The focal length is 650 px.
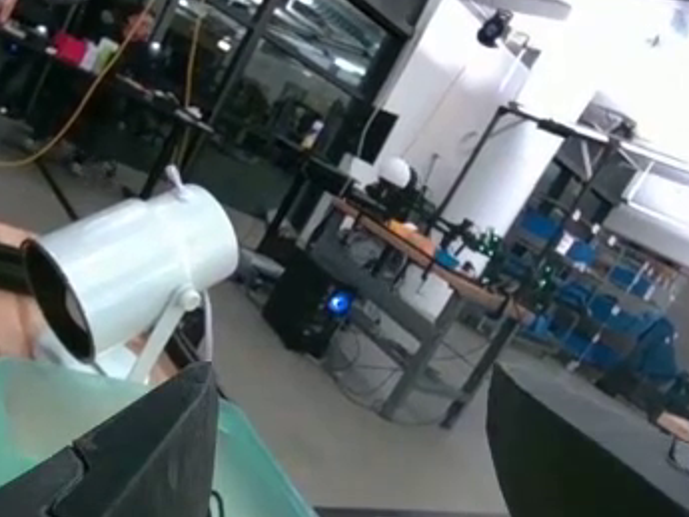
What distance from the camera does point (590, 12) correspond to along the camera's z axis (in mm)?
4770

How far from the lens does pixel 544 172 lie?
4760 millimetres

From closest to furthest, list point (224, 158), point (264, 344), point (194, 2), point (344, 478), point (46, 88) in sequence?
point (344, 478) → point (264, 344) → point (46, 88) → point (194, 2) → point (224, 158)

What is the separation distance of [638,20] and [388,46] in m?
1.757

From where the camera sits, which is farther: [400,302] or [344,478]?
[400,302]

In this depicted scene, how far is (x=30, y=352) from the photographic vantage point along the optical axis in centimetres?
52.3

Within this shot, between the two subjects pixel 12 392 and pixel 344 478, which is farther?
pixel 344 478

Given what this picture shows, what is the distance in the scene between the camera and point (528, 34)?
200.54 inches

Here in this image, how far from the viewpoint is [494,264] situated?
3.795 metres

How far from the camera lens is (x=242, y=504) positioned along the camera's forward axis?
0.438 m

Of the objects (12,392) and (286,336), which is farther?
(286,336)

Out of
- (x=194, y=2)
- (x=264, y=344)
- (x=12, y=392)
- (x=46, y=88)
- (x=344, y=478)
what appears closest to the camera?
(x=12, y=392)

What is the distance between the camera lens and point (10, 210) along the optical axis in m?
3.002

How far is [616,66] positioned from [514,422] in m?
5.273

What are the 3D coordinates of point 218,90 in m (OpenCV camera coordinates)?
(-0.878, -1.159, 4.478)

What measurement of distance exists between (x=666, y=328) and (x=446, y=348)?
183.2 centimetres

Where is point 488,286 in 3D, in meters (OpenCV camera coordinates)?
(0.777, 0.155, 3.584)

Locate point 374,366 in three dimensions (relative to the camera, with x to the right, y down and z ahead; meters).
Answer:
(0.164, 0.616, 3.688)

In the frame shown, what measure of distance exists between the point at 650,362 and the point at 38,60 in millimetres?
4418

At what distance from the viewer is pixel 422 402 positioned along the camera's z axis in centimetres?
386.4

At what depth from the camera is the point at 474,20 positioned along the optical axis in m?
5.073

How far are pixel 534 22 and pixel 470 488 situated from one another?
3.589 m

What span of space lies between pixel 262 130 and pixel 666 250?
312.4 cm
